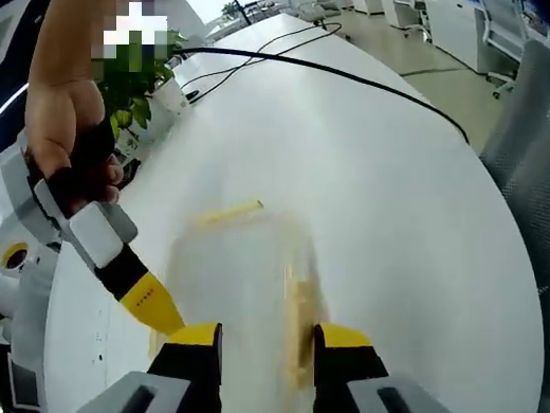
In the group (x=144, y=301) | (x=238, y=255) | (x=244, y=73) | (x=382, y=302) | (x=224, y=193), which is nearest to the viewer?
(x=144, y=301)

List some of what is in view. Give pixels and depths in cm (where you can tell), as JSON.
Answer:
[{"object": "clear plastic food container", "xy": [241, 320]}, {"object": "black cable", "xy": [354, 77]}, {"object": "white table", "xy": [400, 225], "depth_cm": 17.8}, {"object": "potted plant", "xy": [141, 97], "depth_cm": 43.2}]

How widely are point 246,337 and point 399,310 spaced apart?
134 mm

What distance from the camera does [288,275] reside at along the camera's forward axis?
0.195 m

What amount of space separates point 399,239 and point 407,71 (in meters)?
2.377

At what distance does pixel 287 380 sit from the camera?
0.467 ft

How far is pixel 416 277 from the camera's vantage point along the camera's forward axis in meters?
0.149

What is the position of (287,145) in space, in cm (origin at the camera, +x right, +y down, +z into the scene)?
(1.6, -8.2, 29.3)

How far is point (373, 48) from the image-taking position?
2.116 m

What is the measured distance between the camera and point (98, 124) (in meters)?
0.122

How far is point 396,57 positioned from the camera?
1.853 m

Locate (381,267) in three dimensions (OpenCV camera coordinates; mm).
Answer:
(89, 49, 166)

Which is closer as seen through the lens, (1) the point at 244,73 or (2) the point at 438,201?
(2) the point at 438,201

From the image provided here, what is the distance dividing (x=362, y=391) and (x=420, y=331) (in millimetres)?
124

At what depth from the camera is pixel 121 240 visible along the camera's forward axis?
4.13 inches

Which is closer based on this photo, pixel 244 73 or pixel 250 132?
pixel 250 132

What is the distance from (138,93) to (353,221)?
1.796 feet

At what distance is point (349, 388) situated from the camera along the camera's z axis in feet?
0.156
